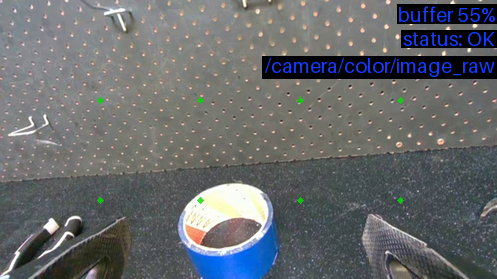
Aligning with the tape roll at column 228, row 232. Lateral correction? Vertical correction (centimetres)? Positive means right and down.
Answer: -2.4, 15.3
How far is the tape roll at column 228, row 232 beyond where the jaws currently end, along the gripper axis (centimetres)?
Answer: 13.2
